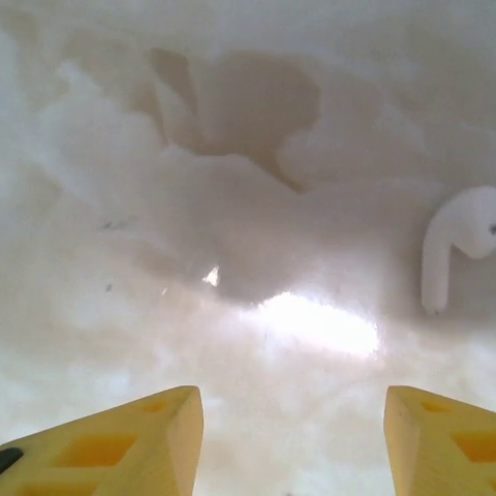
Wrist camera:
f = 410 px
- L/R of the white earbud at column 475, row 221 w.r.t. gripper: Right.
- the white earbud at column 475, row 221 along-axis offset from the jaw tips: 2 centimetres.
